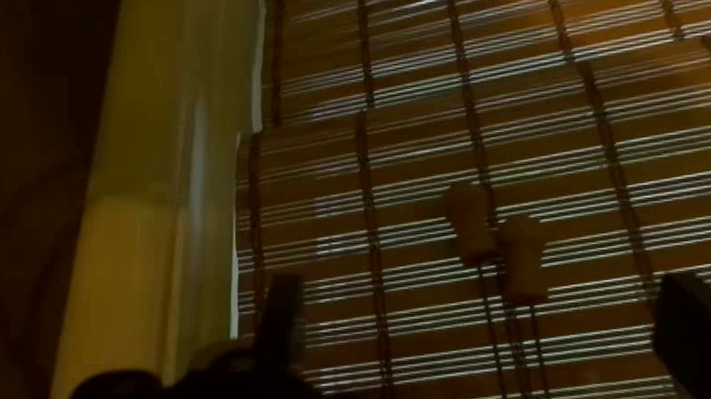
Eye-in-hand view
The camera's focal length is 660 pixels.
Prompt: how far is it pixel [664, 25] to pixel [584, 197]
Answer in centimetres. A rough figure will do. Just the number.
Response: 13

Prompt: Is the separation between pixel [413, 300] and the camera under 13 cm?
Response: No

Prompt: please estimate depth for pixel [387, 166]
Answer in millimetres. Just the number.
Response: 303

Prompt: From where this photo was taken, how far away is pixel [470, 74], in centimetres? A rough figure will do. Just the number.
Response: 36

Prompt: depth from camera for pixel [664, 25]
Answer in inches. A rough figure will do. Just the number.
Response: 14

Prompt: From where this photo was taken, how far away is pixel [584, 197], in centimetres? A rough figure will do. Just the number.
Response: 28

